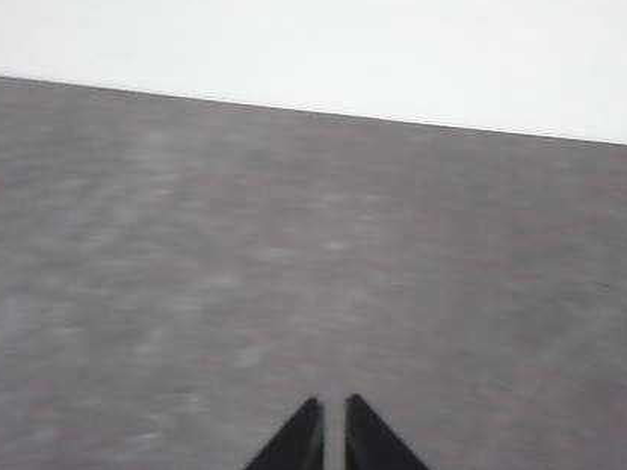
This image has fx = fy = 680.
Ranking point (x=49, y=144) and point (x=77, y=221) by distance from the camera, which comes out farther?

Point (x=49, y=144)

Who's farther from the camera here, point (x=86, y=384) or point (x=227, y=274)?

Point (x=227, y=274)

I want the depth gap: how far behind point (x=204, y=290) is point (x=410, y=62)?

25.5 cm

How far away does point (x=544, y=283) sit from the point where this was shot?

46.3 cm

